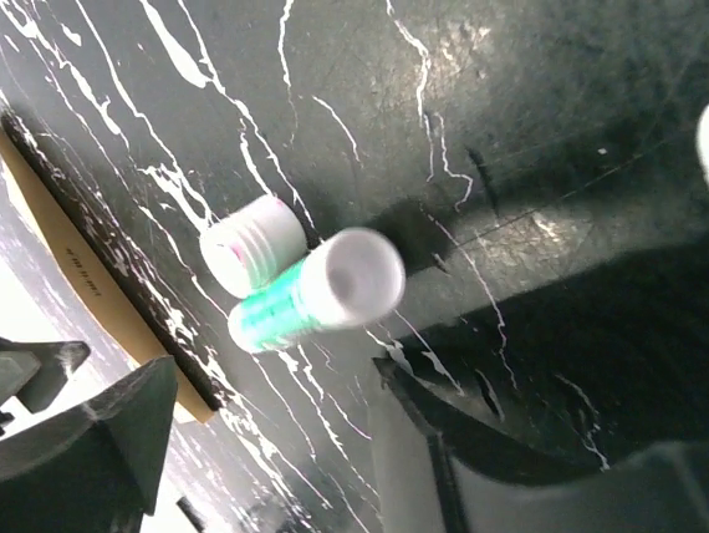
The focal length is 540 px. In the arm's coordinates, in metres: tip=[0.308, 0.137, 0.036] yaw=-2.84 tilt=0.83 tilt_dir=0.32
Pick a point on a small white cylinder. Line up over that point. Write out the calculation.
Small white cylinder: at (254, 243)
Going straight down, the gripper lands at: (328, 321)
Gap right in the image ~ -0.014 m
Gap up in the image ~ 0.033 m
Image right, in the arm's axes = (cos(yaw), sin(yaw)) = (cos(-2.84), sin(-2.84)) = (-0.955, -0.297)
Image up, in the arm's axes = (-sin(yaw), cos(yaw)) = (0.297, -0.955)
Move = gap right * image right + gap up * image up = -0.014 * (-0.955, -0.297) + 0.033 * (0.297, -0.955) = (0.023, -0.027) m
Target = tip + move = (0.308, 0.137) + (0.023, -0.027) = (0.331, 0.110) m
Distance to move = sqrt(0.023**2 + (-0.027)**2) = 0.035 m
Already lined up (within 0.02 m)? 0.035 >= 0.02, so no
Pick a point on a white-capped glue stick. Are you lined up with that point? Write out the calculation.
White-capped glue stick: at (337, 292)
Going straight down, the gripper lands at: (328, 321)
Gap right in the image ~ 0.017 m
Gap up in the image ~ 0.043 m
Image right, in the arm's axes = (cos(yaw), sin(yaw)) = (cos(-2.84), sin(-2.84)) = (-0.955, -0.297)
Image up, in the arm's axes = (-sin(yaw), cos(yaw)) = (0.297, -0.955)
Move = gap right * image right + gap up * image up = 0.017 * (-0.955, -0.297) + 0.043 * (0.297, -0.955) = (-0.003, -0.046) m
Target = tip + move = (0.308, 0.137) + (-0.003, -0.046) = (0.305, 0.091) m
Distance to move = sqrt((-0.003)**2 + (-0.046)**2) = 0.046 m
Lined up (within 0.02 m)? 0.046 >= 0.02, so no
